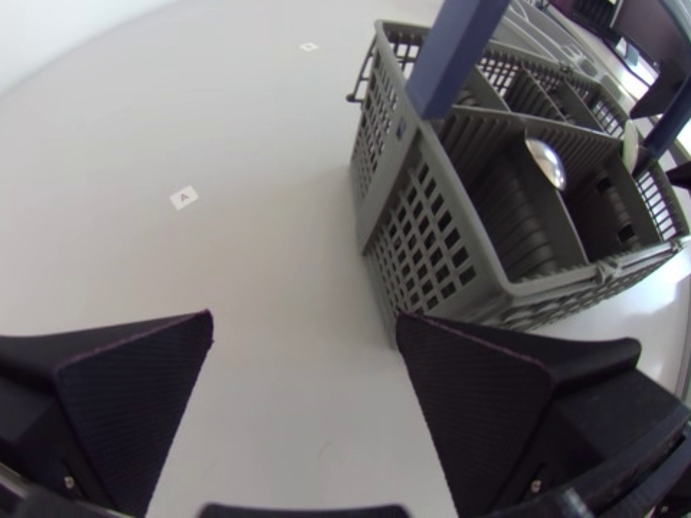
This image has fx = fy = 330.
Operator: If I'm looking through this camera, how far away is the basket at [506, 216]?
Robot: 16.6 cm.
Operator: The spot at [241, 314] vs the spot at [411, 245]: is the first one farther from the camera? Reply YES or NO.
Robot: YES.
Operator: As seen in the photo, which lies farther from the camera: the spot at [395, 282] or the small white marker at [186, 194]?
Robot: The small white marker at [186, 194].
